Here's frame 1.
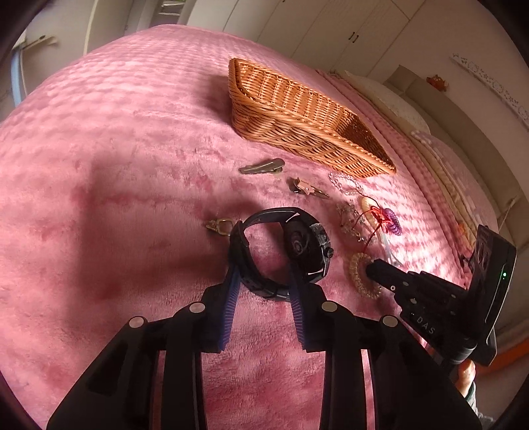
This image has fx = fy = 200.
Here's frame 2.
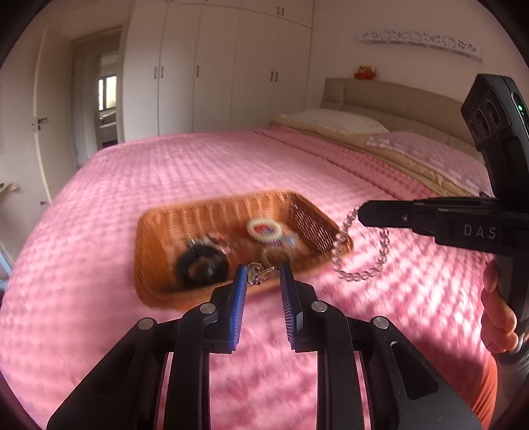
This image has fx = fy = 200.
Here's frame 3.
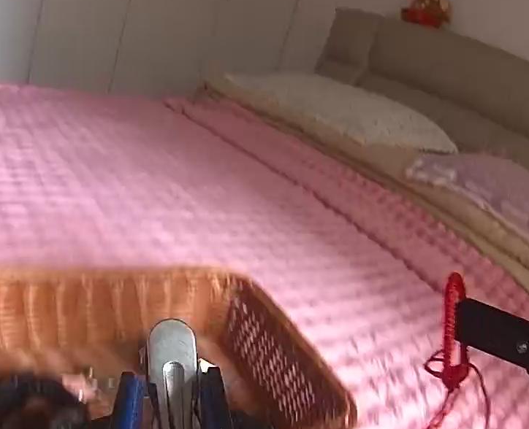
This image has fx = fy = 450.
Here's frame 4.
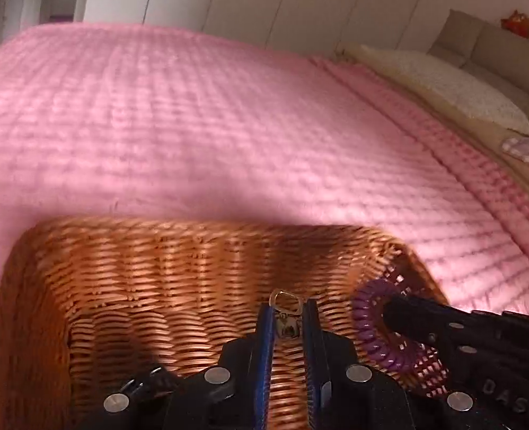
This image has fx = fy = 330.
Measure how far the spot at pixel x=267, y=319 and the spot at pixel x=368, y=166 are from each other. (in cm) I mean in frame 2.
84.4 centimeters or so.

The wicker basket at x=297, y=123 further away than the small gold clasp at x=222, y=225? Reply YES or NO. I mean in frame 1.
YES

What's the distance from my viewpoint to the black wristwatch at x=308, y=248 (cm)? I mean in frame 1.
It's 14.8 centimeters away.

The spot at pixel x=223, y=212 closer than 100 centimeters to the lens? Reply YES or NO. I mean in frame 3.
YES

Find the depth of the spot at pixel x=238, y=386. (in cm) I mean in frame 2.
The spot at pixel x=238, y=386 sits about 14.9 centimeters away.

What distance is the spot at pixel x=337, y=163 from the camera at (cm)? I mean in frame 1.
It's 28.2 centimeters away.

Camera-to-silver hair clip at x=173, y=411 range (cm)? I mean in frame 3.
Depth: 11.1 centimeters.

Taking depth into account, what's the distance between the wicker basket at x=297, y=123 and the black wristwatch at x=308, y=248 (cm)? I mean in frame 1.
Looks like 12.7 centimeters.

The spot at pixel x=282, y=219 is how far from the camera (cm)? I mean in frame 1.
Roughly 16.4 centimeters from the viewpoint.

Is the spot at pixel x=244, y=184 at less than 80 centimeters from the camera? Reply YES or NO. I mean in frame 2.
YES

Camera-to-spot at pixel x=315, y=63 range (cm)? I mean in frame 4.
Around 117.9 centimeters.

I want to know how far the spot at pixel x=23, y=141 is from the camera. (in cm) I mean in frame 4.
About 30.5 centimeters from the camera.

